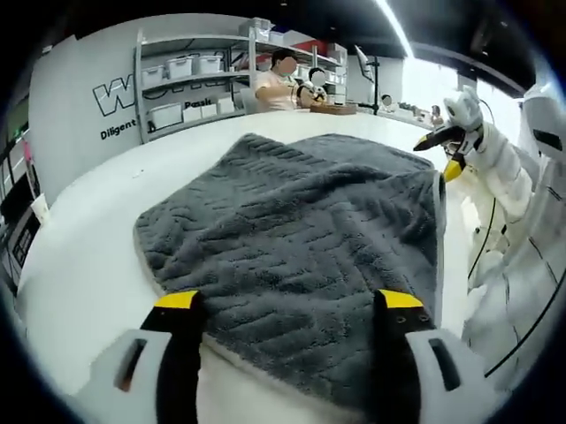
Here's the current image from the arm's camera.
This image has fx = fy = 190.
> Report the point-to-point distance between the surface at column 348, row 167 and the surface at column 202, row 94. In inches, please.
roughly 116.1in
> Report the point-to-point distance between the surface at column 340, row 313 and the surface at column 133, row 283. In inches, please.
roughly 6.7in
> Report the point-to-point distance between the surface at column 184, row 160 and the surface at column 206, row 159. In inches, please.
roughly 2.6in
